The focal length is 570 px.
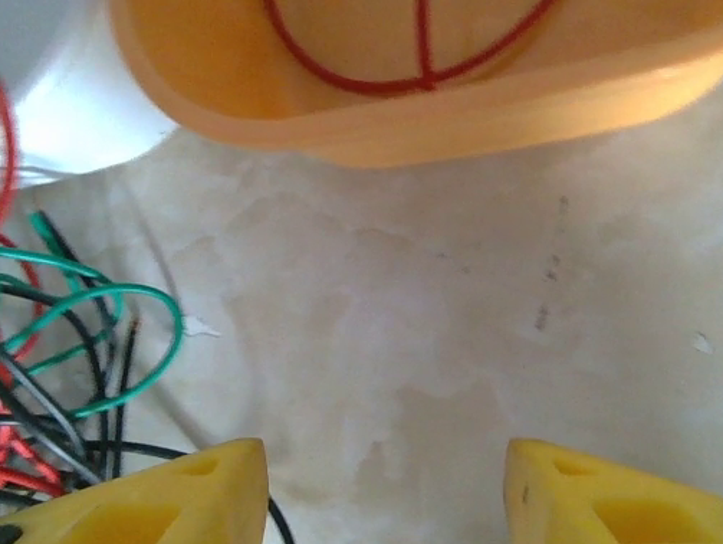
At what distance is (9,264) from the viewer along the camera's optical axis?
22.3 cm

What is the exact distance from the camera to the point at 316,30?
183 mm

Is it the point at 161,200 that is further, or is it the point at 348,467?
the point at 161,200

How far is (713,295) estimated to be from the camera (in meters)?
0.141

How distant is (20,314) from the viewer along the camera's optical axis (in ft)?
0.740

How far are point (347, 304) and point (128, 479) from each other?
4.15 inches

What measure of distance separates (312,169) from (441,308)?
2.46 inches

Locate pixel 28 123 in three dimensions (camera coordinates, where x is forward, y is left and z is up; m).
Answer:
(0.149, 0.087, 0.039)

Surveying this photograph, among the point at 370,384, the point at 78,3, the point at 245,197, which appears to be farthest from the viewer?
the point at 245,197

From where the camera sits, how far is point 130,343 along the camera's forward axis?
0.671 feet

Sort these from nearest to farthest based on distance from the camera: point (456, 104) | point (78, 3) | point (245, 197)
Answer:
point (456, 104) < point (78, 3) < point (245, 197)

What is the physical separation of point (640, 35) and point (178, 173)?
0.155 meters

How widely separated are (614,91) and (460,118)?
0.027m

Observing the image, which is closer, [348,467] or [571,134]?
[571,134]

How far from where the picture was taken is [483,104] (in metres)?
0.101

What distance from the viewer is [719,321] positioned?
0.458ft

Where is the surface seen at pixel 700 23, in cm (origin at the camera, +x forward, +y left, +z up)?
(14.2, -8.9, 6.5)

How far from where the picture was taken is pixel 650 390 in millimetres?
144

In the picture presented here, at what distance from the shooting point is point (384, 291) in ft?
0.566

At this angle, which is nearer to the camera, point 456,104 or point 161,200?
point 456,104

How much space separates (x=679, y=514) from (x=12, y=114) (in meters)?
0.163

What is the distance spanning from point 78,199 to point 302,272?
0.334 feet

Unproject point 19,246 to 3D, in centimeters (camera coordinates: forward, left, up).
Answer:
(23.0, 13.7, 1.0)
